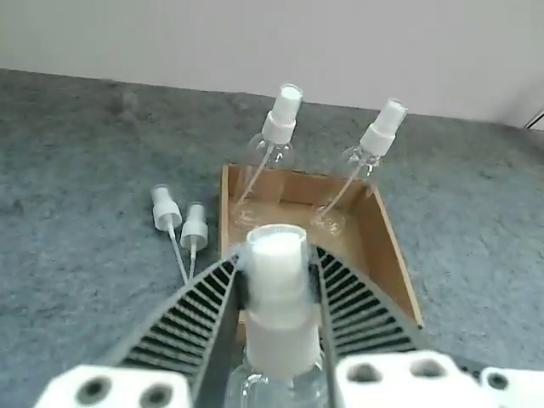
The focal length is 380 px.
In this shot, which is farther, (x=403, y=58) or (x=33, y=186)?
(x=403, y=58)

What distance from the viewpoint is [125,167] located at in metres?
0.356

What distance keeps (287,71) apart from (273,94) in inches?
1.40

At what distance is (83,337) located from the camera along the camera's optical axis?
0.842 ft

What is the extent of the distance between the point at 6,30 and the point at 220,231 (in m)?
0.316

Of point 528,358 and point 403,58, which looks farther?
point 403,58

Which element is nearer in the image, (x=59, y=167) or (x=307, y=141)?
(x=59, y=167)

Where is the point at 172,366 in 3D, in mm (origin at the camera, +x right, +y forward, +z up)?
(-21, 82, -35)

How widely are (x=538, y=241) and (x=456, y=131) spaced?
18.5cm

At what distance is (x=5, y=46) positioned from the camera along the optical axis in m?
0.403

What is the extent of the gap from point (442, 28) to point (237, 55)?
0.250 metres

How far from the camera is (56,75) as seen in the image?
41.5 centimetres

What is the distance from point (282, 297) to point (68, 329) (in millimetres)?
207

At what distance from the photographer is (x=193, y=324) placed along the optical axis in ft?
0.314

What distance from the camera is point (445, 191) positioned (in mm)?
447

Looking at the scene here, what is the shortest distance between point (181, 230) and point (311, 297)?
8.94 inches

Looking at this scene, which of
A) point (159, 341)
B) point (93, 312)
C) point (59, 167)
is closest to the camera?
point (159, 341)

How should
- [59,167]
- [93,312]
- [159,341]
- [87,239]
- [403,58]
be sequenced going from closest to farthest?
[159,341] → [93,312] → [87,239] → [59,167] → [403,58]

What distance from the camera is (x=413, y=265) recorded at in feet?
1.195

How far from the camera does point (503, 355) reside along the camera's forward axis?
0.325 meters

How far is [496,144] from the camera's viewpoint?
1.775 feet

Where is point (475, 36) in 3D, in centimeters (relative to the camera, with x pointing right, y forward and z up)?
(25.6, 48.1, 21.0)

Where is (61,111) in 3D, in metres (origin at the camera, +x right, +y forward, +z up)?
(-0.207, 0.382, 0.091)
